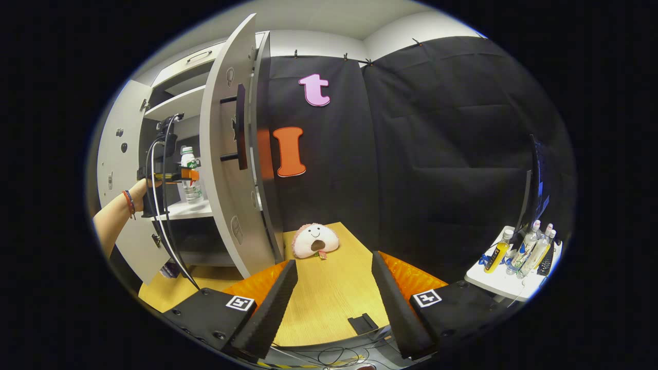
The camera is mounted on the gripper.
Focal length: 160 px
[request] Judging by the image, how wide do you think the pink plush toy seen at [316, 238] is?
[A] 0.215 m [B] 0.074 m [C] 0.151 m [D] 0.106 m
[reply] A
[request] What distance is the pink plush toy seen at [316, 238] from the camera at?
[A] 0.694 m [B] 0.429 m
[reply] A
